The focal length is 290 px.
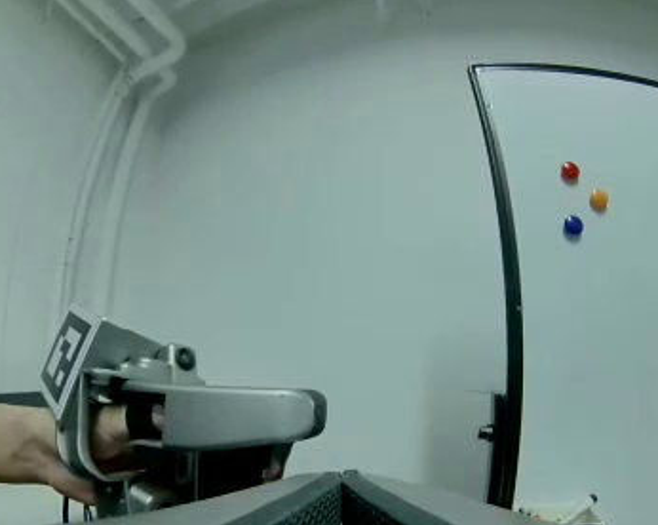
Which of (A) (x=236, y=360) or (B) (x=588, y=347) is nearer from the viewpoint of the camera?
(B) (x=588, y=347)

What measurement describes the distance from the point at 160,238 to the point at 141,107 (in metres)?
0.773

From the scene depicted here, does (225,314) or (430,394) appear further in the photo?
(225,314)

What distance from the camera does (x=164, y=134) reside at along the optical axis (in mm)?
1566

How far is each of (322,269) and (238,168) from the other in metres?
0.649

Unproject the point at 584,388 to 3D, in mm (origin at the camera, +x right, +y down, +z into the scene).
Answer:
(337, 148, 272)

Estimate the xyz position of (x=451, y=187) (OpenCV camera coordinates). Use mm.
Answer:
(430, -280, 993)

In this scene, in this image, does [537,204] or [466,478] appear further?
[466,478]

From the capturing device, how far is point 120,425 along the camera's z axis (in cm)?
11.8

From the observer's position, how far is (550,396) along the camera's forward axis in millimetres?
287

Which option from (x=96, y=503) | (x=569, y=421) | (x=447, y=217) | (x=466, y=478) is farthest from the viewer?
(x=447, y=217)

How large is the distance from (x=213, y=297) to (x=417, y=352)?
2.673 feet

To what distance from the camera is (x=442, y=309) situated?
2.859 ft

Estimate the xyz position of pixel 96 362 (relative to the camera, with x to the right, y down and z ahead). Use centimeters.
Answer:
(-13.2, 4.9, 13.1)

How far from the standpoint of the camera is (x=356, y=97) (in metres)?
1.228

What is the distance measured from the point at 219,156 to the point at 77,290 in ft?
2.852

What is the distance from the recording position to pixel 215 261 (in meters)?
1.180

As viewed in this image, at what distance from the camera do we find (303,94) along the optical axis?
4.338 feet

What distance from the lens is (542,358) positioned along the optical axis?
0.302 m

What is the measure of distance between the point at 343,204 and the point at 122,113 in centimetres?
129.9

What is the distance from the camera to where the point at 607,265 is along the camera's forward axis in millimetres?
306

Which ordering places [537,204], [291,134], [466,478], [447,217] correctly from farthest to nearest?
[291,134] > [447,217] > [466,478] > [537,204]

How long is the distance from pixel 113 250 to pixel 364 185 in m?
1.140
